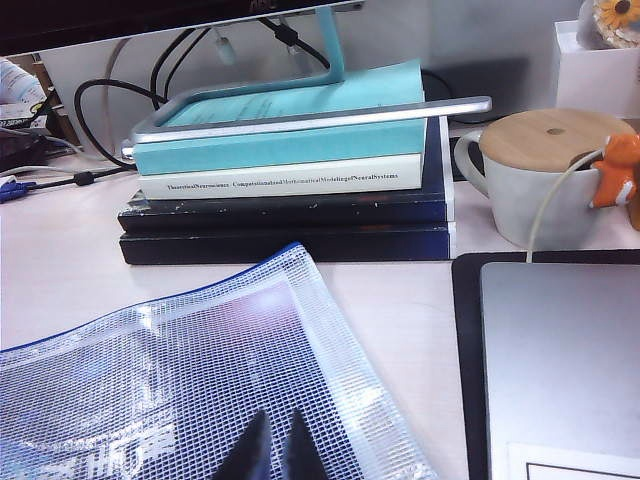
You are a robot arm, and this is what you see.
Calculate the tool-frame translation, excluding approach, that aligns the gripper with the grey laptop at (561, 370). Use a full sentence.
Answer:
The gripper should go 125 millimetres to the right and 94 millimetres down.
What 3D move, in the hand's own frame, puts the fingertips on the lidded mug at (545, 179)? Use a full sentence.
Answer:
You'd move 151 millimetres to the right, 44 millimetres down and 221 millimetres forward.
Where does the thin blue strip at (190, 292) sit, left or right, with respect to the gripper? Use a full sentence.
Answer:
In this image, the thin blue strip at (190, 292) sits on the gripper's left.
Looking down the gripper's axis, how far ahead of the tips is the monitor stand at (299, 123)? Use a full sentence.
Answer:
Moving straight along its axis, the tool tip reaches the level of the monitor stand at (299, 123) after 312 millimetres.
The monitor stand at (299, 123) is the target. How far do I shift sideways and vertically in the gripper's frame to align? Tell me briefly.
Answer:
Move 20 millimetres to the left and 35 millimetres down.
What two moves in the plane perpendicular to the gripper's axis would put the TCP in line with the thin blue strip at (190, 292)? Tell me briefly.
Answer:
Go 107 millimetres to the left and 151 millimetres down.
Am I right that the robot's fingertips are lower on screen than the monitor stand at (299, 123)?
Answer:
Yes.
